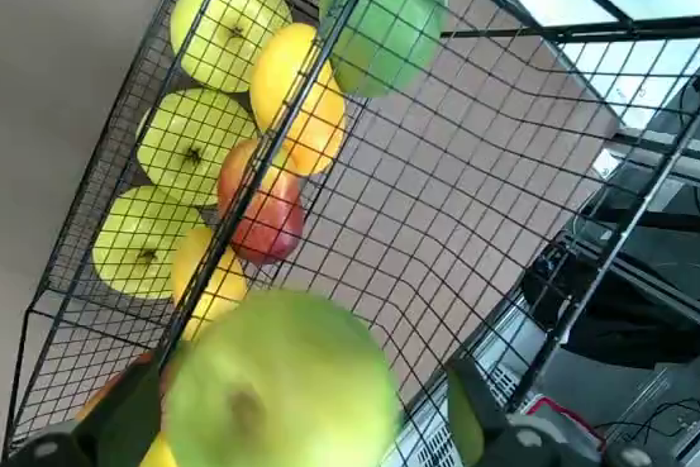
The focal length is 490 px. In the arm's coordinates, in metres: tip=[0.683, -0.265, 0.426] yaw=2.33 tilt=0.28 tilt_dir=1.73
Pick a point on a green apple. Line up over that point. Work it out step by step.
Green apple: pixel (282, 396)
Where the gripper would land: (307, 362)
Error right in the picture: about -0.009 m
Error up in the picture: about -0.002 m
Picture right, in the arm's axes = (cos(yaw), sin(yaw)) = (cos(2.33), sin(2.33)) = (-0.688, 0.725)
Picture up, in the arm's axes = (-sin(yaw), cos(yaw)) = (-0.725, -0.688)
Move = error right * picture right + error up * picture up = -0.009 * (-0.688, 0.725) + (-0.002) * (-0.725, -0.688) = (0.008, -0.005) m
Target = tip + move = (0.683, -0.265) + (0.008, -0.005) = (0.691, -0.270) m
Distance to move = sqrt(0.008^2 + (-0.005)^2) = 0.009 m
Already lined up (within 0.02 m)? 0.009 < 0.02, so yes
